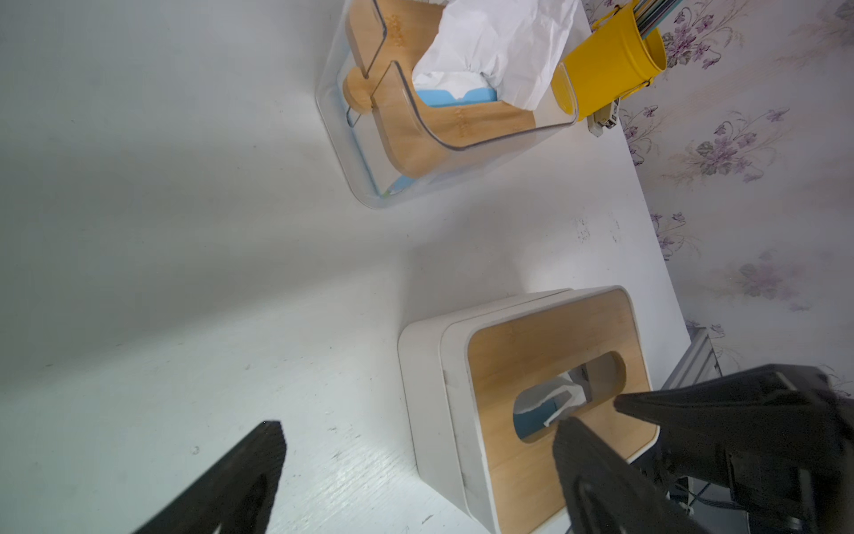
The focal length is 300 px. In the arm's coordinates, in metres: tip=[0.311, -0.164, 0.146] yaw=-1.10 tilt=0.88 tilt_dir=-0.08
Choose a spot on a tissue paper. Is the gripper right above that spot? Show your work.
Tissue paper: at (499, 41)
Spot straight below the gripper: (316, 385)
Error right in the image ≈ 0.095 m
Error up in the image ≈ 0.240 m
Image right, in the arm's axes = (cos(yaw), sin(yaw)) = (cos(-1.10), sin(-1.10)) = (0.454, -0.891)
Image up, in the arm's axes = (-sin(yaw), cos(yaw)) = (0.891, 0.454)
Move = error right · image right + error up · image up = 0.095 · (0.454, -0.891) + 0.240 · (0.891, 0.454) = (0.257, 0.024) m
Target = tip + move = (0.311, -0.164) + (0.257, 0.024) = (0.568, -0.140) m
Distance to move = √(0.257² + 0.024²) = 0.258 m
Lined up (within 0.02 m)? 0.258 ≥ 0.02, so no
